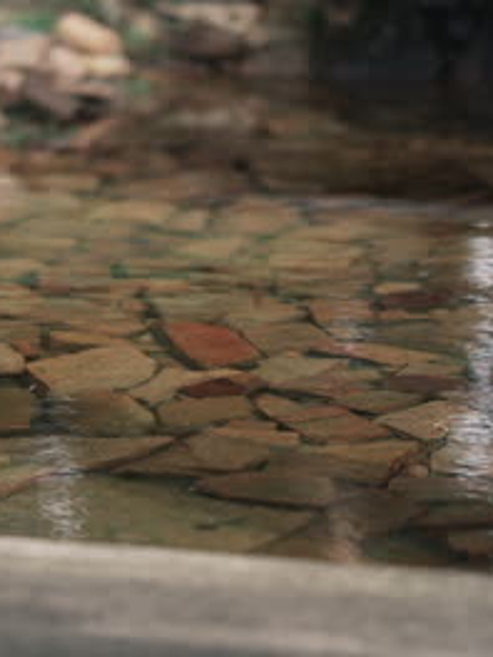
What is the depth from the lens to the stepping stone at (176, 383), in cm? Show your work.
Opposite edges: (143, 402), (233, 369)
Actual size parallel to the image plane ≈ 27.7 cm
Size in pixels = √((233 − 143)² + (402 − 369)²) = 96 px
Focal length ≈ 1350 px
Distance from the camera = focal length × actual size ÷ size in pixels = 1350 × 27.7 ÷ 96 = 389.5 cm
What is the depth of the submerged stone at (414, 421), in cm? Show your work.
Opposite edges: (382, 426), (456, 404)
Actual size parallel to the image plane ≈ 20.6 cm
Size in pixels = √((456 − 382)² + (426 − 404)²) = 77 px
Distance from the camera = focal length × actual size ÷ size in pixels = 1350 × 20.6 ÷ 77 = 361.2 cm
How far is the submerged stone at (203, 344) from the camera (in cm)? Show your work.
Opposite edges: (164, 339), (260, 354)
Actual size parallel to the image plane ≈ 31.0 cm
Size in pixels = √((260 − 164)² + (354 − 339)²) = 97 px
Distance from the camera = focal length × actual size ÷ size in pixels = 1350 × 31.0 ÷ 97 = 431.4 cm
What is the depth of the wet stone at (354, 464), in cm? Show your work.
Opposite edges: (269, 465), (416, 455)
Actual size parallel to the image plane ≈ 36.2 cm
Size in pixels = √((416 − 269)² + (465 − 455)²) = 147 px
Distance from the camera = focal length × actual size ÷ size in pixels = 1350 × 36.2 ÷ 147 = 332.4 cm
